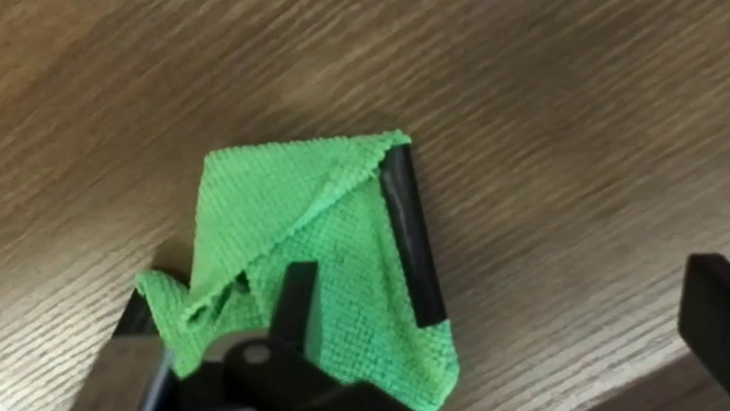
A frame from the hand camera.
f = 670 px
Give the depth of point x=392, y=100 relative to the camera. Maybe 17.8 cm.
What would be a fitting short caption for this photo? A green cloth lies crumpled over a dark object on a wood-grain surface.
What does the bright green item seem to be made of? Soft woven fabric
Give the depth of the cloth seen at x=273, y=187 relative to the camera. It's roughly 17.5 cm from the lens.
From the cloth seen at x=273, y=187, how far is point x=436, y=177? ~4.5 cm
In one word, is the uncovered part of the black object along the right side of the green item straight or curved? Straight
